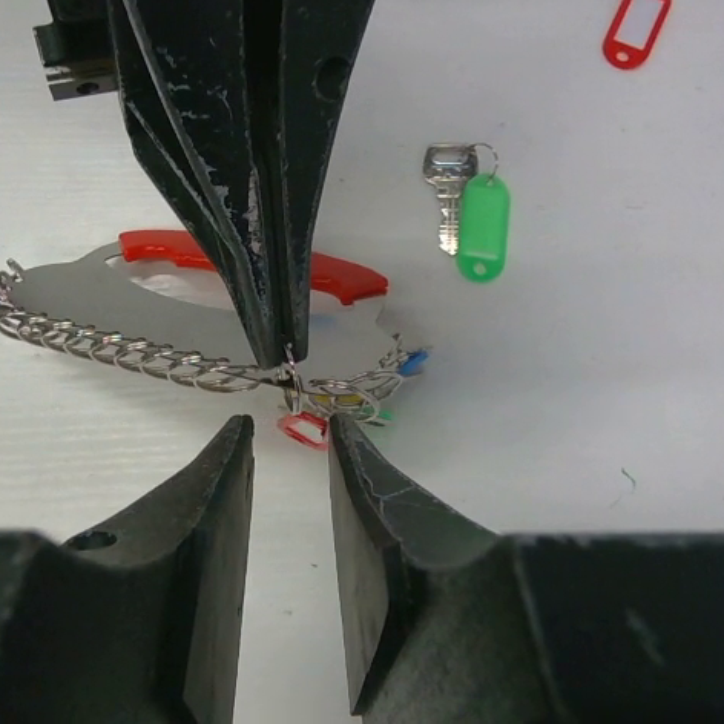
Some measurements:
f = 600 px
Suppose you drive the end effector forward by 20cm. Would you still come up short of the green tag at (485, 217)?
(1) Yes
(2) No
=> (2) No
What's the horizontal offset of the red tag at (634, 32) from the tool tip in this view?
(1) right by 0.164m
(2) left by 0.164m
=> (1) right by 0.164m
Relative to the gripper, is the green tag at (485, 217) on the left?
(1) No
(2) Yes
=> (1) No
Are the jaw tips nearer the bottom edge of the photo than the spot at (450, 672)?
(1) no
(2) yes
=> (1) no
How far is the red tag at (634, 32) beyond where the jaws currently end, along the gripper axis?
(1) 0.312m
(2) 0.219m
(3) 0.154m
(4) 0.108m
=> (2) 0.219m
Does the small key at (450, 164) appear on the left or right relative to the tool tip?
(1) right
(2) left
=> (1) right
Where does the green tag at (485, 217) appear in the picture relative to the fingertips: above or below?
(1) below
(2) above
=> (2) above
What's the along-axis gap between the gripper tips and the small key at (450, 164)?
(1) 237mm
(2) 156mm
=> (2) 156mm
